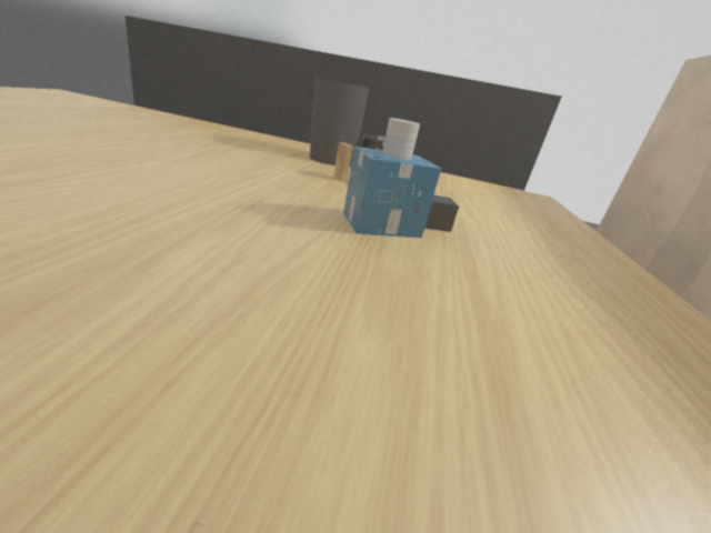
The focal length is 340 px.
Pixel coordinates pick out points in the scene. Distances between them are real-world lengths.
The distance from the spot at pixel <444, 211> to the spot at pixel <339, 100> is 11.9 inches.
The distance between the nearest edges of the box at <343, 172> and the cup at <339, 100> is 3.2 inches.
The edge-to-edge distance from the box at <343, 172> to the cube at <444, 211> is 6.1 inches.
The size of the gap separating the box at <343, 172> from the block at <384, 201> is 5.7 inches.
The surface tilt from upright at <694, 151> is 0°.
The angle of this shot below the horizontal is 27°.
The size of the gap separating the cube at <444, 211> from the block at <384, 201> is 0.6 inches.
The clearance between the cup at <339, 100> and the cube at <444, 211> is 9.9 inches.
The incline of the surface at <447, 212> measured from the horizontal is 90°.
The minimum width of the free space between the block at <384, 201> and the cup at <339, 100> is 9.8 inches.
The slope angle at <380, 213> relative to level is 90°.
